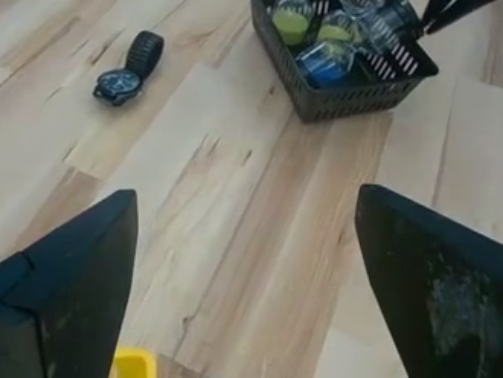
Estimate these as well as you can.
1. Quick one: fingertip distance to the watch seen at (118, 83)? (Unit: cm) Reply in plain English.
The watch seen at (118, 83) sits 30.5 cm from the gripper's fingertips.
2. From the fingertips, how far forward (along the gripper axis) is the green content seen at (290, 22)? (Unit: cm) Reply in plain English.
In the gripper's forward direction, the gap from the tips to the green content seen at (290, 22) measures 34.5 cm.
3. right shift needed to reach the green content seen at (290, 22)? (yes/no)
yes
